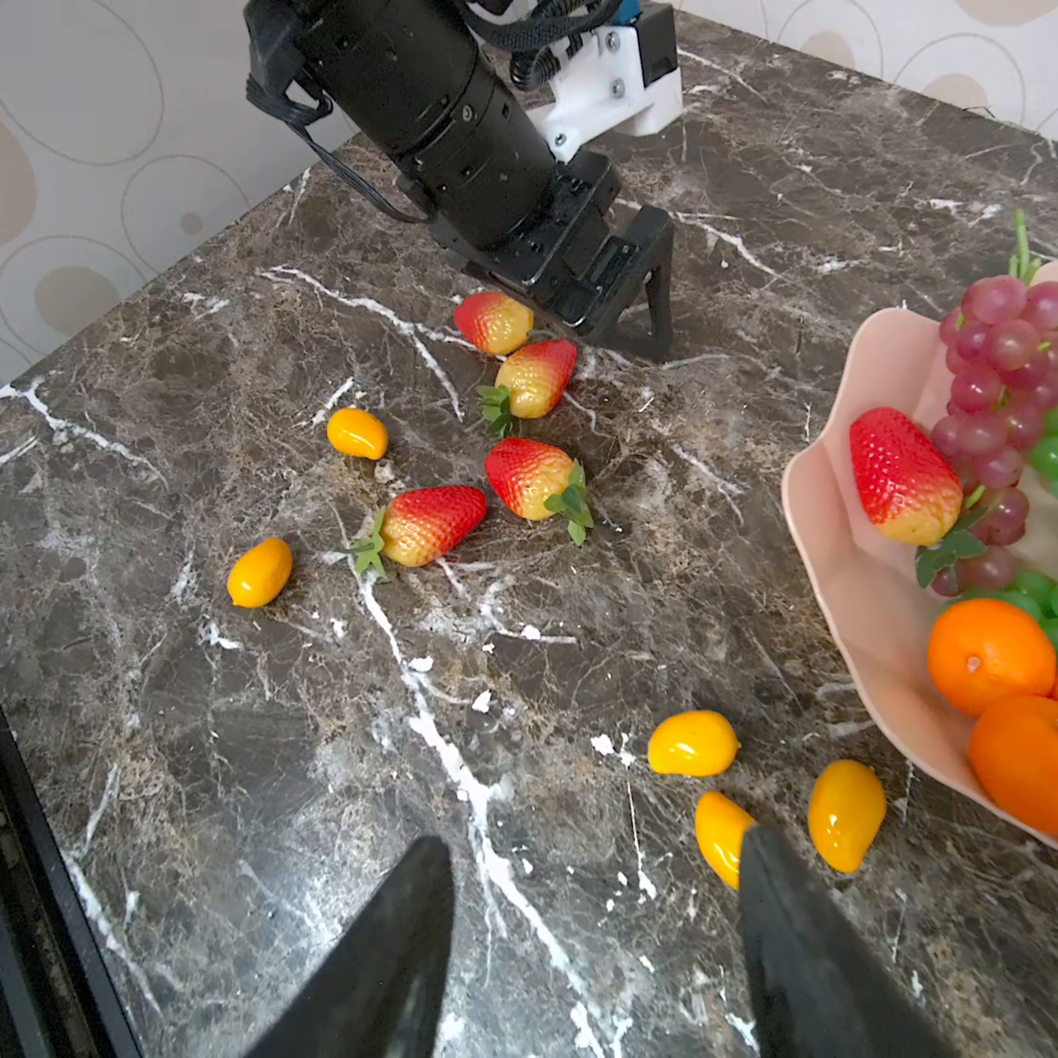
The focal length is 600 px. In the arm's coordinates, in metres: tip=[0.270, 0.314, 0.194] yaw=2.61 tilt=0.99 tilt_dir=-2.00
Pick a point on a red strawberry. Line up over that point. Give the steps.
Red strawberry: at (906, 479)
Going straight down, the gripper lands at: (651, 871)
Gap right in the image ≈ 0.118 m
Gap up in the image ≈ 0.134 m
Image right, in the arm's axes = (cos(yaw), sin(yaw)) = (cos(2.61), sin(2.61)) = (-0.862, 0.507)
Image up, in the arm's axes = (-sin(yaw), cos(yaw)) = (-0.507, -0.862)
Move = gap right × image right + gap up × image up = 0.118 × (-0.862, 0.507) + 0.134 × (-0.507, -0.862) = (-0.170, -0.056) m
New position = tip + move = (0.270, 0.314) + (-0.170, -0.056) = (0.100, 0.258) m
Distance to move = √((-0.170)² + (-0.056)²) = 0.179 m
Lined up before the move (within 0.02 m)? 0.179 ≥ 0.02, so no
